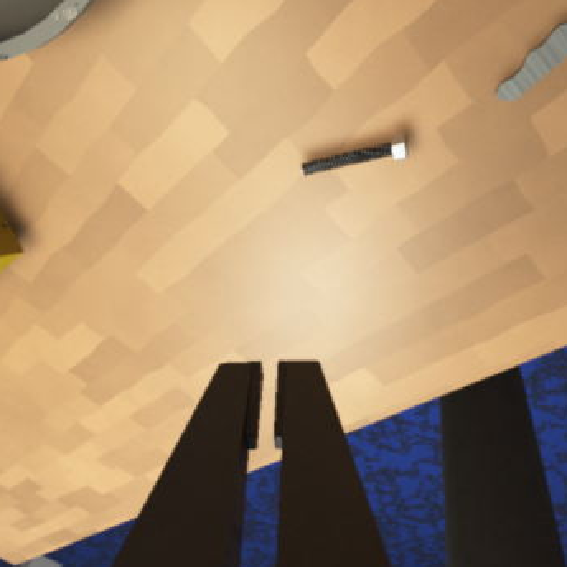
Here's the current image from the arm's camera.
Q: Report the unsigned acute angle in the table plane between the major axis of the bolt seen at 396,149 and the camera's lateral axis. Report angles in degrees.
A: 19
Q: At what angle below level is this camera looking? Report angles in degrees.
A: 52
